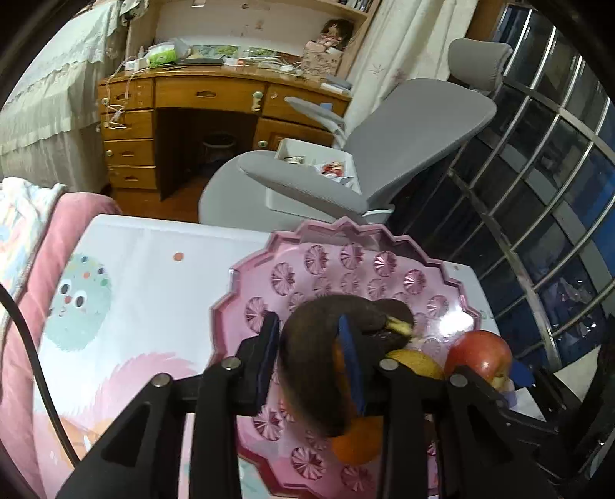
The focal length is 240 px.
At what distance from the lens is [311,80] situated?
33.83 inches

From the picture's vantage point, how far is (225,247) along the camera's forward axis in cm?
26.7

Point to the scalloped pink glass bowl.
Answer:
[246,284]

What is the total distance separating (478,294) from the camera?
0.36 metres

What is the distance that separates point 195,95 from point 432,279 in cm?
104.2

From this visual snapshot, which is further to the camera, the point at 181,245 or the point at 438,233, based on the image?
the point at 438,233

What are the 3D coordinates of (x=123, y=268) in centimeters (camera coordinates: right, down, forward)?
(-20.4, 0.9, 20.7)

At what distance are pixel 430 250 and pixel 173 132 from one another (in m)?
1.34

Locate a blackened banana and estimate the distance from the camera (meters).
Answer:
(319, 361), 0.095 meters

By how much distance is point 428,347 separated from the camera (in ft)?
0.76

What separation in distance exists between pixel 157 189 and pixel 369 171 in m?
1.11

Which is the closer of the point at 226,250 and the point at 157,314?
the point at 157,314

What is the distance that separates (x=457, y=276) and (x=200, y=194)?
4.298 feet

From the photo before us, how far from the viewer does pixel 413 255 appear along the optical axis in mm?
256

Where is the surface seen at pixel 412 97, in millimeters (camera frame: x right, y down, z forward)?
(304, -468, 507)

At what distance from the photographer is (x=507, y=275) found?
41.6 centimetres

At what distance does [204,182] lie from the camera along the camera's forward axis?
1313 millimetres

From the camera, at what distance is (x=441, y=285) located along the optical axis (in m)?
0.25
